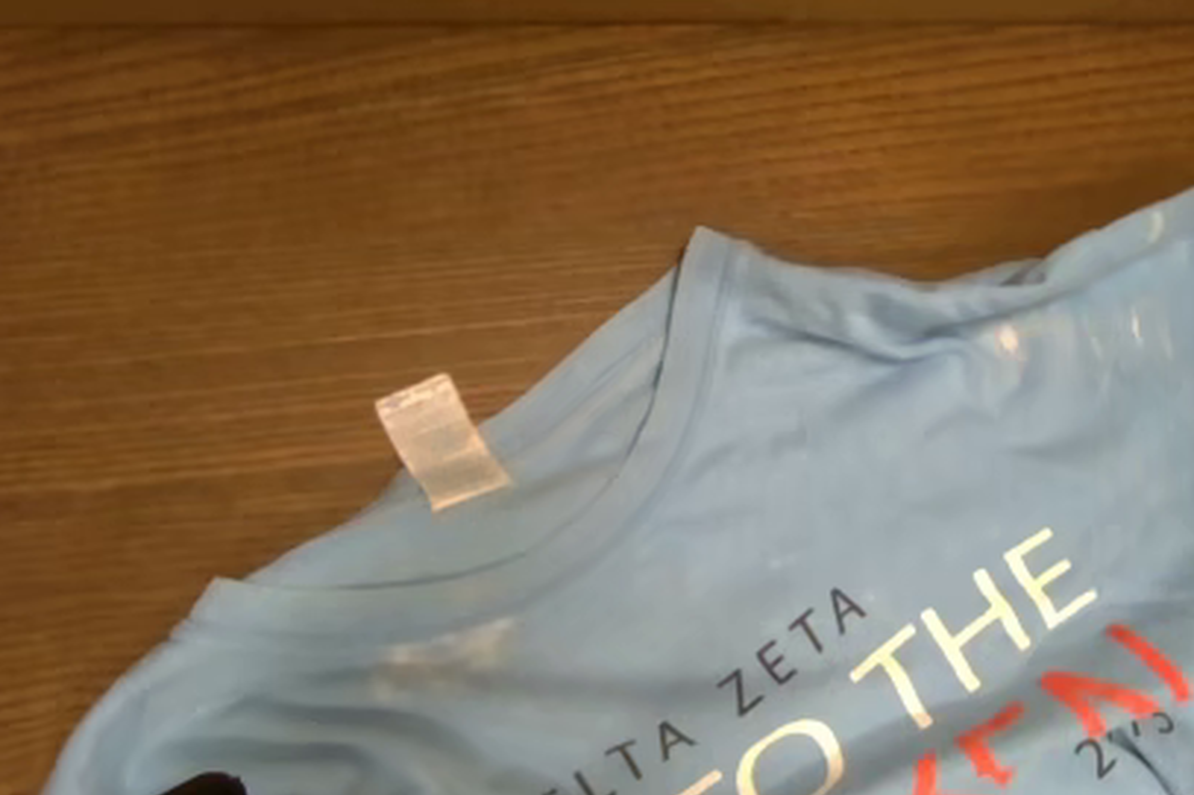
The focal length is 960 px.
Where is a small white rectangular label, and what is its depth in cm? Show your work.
Location: (423, 415)
Opposite edges: (407, 387), (470, 497)
Size in pixels = sqrt((470 - 407)^2 + (497 - 387)^2) = 127 px
Actual size ≈ 4.4 cm
Depth = focal length * actual size / size in pixels = 960 * 4.4 / 127 = 33.3 cm
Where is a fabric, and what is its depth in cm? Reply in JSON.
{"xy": [723, 728], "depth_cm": 31.9}
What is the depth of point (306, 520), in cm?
31.2
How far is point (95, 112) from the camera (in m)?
0.33
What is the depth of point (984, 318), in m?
0.36
